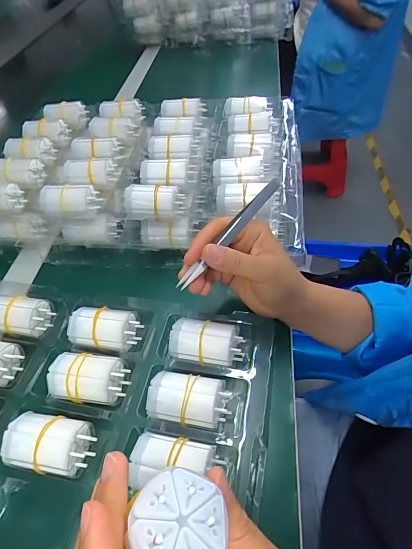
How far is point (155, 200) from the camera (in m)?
0.369
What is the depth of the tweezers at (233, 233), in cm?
29.2
